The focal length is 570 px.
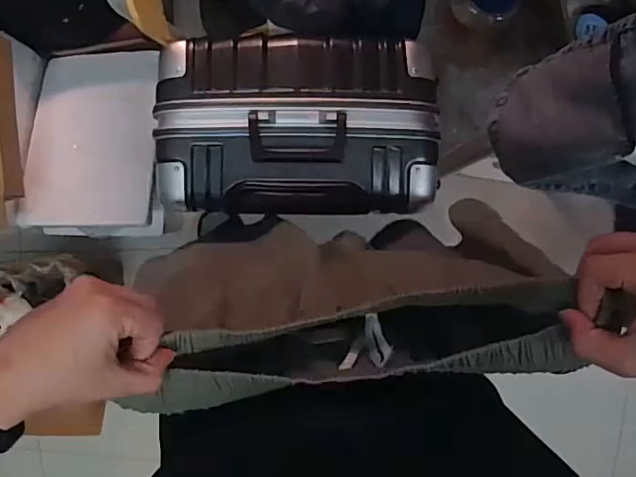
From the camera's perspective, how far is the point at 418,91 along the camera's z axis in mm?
802

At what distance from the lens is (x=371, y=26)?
889 mm

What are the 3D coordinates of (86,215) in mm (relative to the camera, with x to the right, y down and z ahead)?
(-486, -52, 1127)

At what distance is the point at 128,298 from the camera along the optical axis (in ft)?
1.10

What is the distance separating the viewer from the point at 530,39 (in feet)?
4.40

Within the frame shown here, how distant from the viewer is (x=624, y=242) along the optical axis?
0.30 meters

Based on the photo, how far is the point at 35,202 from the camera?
3.555ft

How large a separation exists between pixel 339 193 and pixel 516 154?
0.25 m

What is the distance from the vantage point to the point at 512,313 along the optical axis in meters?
0.45

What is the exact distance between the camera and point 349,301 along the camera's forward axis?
1.475 ft

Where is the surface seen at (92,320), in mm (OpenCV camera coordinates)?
(-132, 48, 311)

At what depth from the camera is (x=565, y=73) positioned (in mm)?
557

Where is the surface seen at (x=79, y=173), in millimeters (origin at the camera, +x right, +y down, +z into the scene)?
(-500, -141, 1114)
